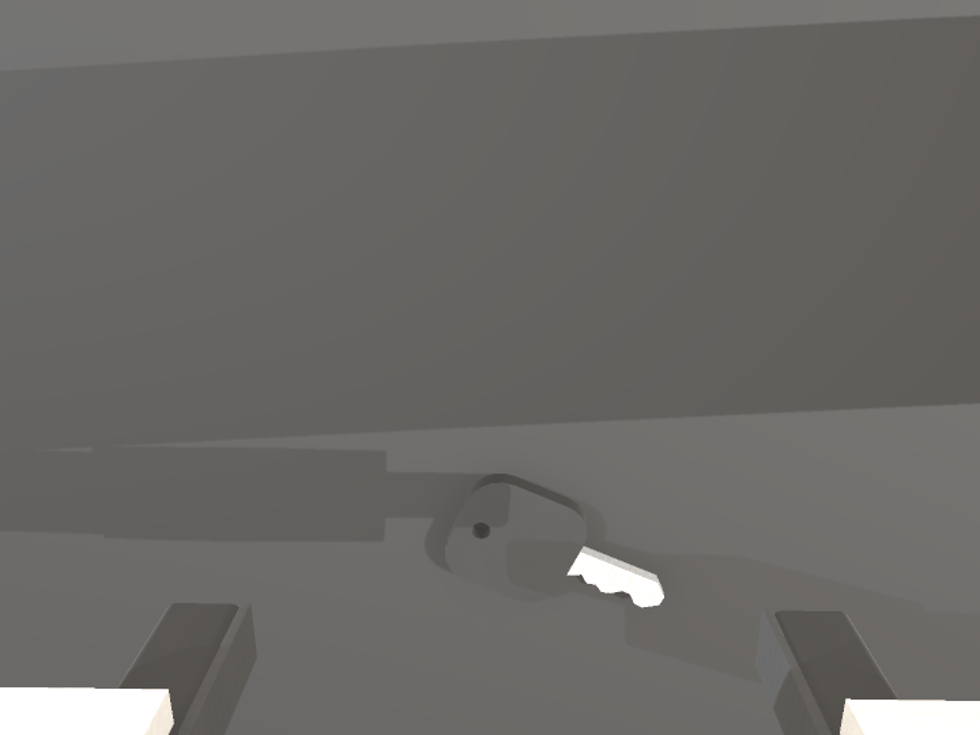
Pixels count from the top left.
What's the sideways correction so the jaws line up with the key? [centimetres] Digits only. Count left as positive.
-0.6
Sighting down the gripper, is the spot at x=490, y=93 within 5 cm of that line? Reply YES or NO.
NO.
How far apart sideways are the gripper tips and the spot at x=270, y=575, and in what direction? [centimetres] Digits only. Count left as positive.
5.3
to get to the spot at x=360, y=176, which way does the gripper go and how far on each axis
[centimetres] Digits only. Positive means left and up and forward.
(2.7, 6.5, 4.4)
How much more must the gripper move forward for its fingers to be level with the key? [centimetres] Digits only.
4.3
I want to know how far the spot at x=490, y=93 is from the camera. [centimetres] Digits only.
14.5
